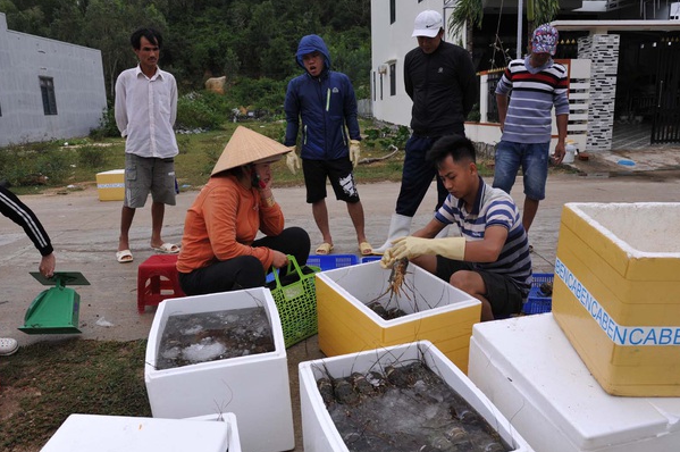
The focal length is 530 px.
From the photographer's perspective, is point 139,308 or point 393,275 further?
point 139,308

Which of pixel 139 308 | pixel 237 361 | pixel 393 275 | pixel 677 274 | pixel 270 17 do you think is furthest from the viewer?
pixel 270 17

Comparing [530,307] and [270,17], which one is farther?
[270,17]

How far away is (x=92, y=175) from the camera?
443 inches

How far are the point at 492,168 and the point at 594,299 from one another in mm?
8336

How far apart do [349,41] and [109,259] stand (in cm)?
3732

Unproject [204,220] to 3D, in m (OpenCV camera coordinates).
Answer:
(-0.73, -0.03, 2.85)

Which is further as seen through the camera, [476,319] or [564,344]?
[476,319]

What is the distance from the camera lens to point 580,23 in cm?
981

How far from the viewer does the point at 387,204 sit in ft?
23.1

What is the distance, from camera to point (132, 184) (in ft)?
15.0

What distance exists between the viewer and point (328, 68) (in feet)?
14.7

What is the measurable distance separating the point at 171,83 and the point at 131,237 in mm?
1808

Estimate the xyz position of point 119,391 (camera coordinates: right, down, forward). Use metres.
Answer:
(-1.09, 0.82, 2.61)

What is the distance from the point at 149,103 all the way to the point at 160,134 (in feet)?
0.90

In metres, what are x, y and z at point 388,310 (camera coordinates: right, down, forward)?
(0.28, 0.49, 3.05)

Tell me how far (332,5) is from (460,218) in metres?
48.6

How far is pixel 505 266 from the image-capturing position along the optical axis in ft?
9.39

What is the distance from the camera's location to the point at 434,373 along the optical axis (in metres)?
1.99

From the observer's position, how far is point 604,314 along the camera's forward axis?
1.67m

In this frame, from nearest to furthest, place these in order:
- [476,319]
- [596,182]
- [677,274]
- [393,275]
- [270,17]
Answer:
[677,274] → [476,319] → [393,275] → [596,182] → [270,17]

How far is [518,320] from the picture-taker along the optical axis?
2154 mm

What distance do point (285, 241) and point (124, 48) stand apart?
3281 cm
